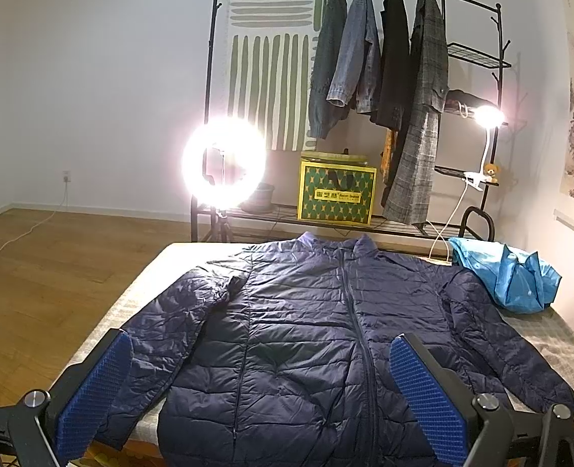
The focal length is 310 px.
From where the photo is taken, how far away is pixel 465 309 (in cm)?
58.6

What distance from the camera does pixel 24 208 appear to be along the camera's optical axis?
2008 mm

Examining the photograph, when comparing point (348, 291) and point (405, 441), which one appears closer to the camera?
point (405, 441)

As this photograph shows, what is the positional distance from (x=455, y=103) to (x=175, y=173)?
154.1 centimetres

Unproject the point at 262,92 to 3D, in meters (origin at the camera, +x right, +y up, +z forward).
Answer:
(-0.097, 0.620, 1.279)

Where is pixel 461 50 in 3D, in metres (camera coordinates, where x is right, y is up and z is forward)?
(0.827, 0.848, 1.102)

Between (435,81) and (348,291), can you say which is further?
(435,81)

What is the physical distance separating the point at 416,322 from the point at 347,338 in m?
0.17

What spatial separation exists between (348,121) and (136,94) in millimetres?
1225

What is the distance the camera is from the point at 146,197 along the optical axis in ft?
6.02

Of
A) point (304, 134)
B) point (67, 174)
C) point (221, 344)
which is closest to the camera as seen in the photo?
point (221, 344)

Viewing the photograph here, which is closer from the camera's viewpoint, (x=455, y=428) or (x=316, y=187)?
(x=455, y=428)

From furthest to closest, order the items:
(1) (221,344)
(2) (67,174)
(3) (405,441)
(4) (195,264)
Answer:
(2) (67,174)
(4) (195,264)
(1) (221,344)
(3) (405,441)

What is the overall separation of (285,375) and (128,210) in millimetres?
1833

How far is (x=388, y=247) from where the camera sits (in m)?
1.43

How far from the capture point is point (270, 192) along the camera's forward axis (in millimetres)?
1495

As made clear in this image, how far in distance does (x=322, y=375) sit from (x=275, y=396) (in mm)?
79

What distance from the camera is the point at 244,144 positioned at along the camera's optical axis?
959 millimetres

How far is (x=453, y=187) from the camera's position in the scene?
1.64 m

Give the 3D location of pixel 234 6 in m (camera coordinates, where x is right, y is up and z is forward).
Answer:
(-0.205, 1.013, 1.111)

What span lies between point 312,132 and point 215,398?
3.291 ft

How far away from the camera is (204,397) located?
393mm

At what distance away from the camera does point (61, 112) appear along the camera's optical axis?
164.9 centimetres
